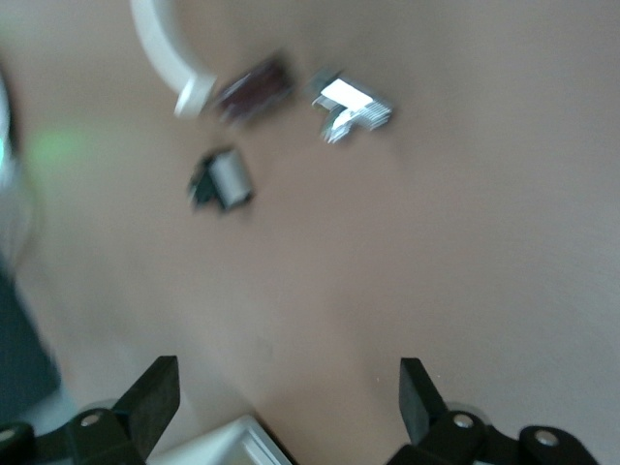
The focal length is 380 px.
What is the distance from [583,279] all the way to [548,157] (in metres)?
0.083

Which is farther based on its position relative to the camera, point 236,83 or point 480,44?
point 236,83

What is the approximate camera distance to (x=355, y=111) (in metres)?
0.250

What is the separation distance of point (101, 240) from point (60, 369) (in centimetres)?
35.7

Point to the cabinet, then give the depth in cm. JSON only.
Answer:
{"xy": [232, 443], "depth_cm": 41.2}

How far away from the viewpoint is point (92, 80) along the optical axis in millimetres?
383

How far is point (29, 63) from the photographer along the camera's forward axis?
0.420m

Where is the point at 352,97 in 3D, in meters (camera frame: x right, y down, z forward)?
(0.026, -0.092, 0.247)

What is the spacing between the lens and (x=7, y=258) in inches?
24.24

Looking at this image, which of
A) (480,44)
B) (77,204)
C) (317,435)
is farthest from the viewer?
(77,204)

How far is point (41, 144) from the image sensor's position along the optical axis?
0.463 m

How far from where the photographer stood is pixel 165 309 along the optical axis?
459 millimetres

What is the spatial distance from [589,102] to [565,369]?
179mm

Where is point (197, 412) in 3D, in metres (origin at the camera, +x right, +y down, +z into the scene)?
(-0.157, 0.238, 0.507)

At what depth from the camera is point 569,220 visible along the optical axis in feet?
0.758

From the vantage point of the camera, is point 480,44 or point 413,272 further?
point 413,272

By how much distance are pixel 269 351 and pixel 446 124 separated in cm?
28.1

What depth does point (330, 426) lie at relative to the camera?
15.55 inches
